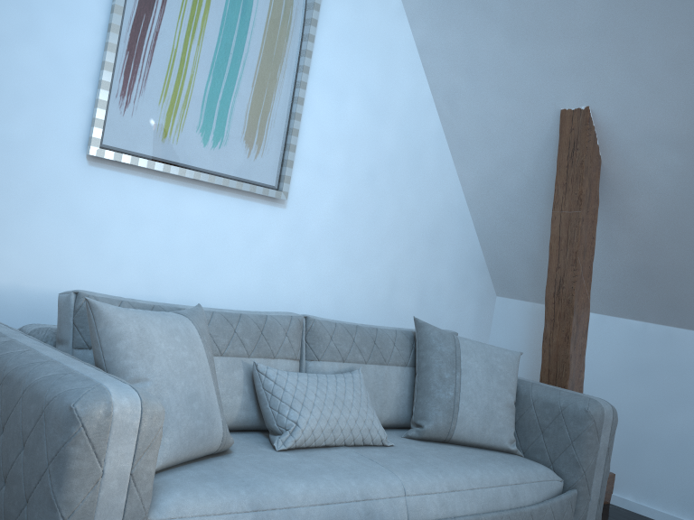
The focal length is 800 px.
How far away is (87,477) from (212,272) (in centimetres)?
175

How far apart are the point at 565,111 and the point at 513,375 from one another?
1.26m

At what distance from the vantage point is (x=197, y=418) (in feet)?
7.47

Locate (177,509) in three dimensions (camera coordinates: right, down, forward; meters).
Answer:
(-0.43, 0.63, 2.01)

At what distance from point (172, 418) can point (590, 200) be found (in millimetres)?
2338

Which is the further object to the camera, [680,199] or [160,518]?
[680,199]

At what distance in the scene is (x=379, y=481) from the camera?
2.54m

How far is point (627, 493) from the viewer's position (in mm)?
4110

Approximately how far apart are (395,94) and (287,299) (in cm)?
120

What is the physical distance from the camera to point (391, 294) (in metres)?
4.22

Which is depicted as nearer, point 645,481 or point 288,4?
point 288,4

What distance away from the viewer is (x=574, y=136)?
371 cm

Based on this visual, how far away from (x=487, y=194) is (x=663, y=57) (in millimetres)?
1320

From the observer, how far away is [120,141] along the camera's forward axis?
306cm

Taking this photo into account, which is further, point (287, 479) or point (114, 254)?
point (114, 254)

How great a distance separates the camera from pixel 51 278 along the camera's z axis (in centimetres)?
297

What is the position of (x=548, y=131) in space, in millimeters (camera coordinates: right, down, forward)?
(967, -619, 3885)

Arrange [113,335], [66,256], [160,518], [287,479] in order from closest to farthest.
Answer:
[160,518], [113,335], [287,479], [66,256]

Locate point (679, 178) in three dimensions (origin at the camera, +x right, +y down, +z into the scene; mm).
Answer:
(1456, -358, 3550)

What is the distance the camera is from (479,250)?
15.4 feet

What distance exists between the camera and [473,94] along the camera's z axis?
407 cm

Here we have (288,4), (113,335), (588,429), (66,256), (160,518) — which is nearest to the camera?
(160,518)

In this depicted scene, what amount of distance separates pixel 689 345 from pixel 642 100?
1.29 m
